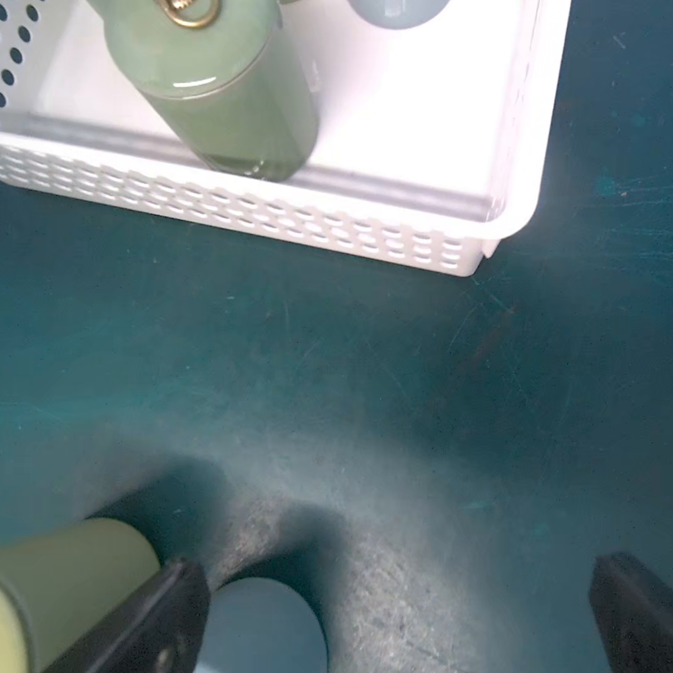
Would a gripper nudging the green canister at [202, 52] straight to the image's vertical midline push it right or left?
right

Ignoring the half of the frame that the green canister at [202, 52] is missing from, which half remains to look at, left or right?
left

